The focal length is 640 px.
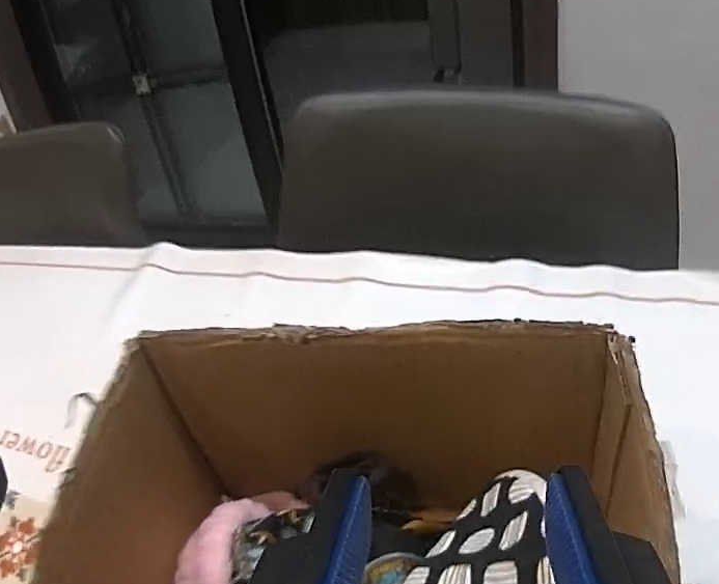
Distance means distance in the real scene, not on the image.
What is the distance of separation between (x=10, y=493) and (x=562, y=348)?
0.425 meters

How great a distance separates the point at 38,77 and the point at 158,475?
1.827 m

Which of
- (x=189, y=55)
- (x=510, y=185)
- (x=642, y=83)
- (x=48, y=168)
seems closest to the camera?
(x=510, y=185)

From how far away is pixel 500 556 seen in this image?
245 millimetres

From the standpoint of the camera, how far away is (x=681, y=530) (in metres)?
0.320

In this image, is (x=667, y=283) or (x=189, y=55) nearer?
(x=667, y=283)

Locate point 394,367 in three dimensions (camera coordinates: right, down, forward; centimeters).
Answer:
(1.6, 3.4, 28.9)

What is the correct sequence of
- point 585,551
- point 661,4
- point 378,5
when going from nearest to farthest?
1. point 585,551
2. point 661,4
3. point 378,5

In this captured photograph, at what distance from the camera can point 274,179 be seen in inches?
67.77

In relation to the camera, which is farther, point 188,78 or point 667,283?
point 188,78

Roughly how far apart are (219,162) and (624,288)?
1503 mm

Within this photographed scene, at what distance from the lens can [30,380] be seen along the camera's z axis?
1.735ft

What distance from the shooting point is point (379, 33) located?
319.1 cm

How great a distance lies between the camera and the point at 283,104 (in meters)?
2.689

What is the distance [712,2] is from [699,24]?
0.052 meters

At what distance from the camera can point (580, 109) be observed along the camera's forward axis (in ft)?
1.684

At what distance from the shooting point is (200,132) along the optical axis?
68.58 inches

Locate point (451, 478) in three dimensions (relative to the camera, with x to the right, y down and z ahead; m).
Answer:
(0.049, 0.103, 0.339)

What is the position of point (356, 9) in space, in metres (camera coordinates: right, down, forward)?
(-0.054, -1.496, 3.176)

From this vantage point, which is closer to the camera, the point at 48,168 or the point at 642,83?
the point at 48,168

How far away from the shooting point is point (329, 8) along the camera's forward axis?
3.221 meters

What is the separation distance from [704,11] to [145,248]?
1.037 m

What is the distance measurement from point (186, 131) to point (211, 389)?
62.20 inches
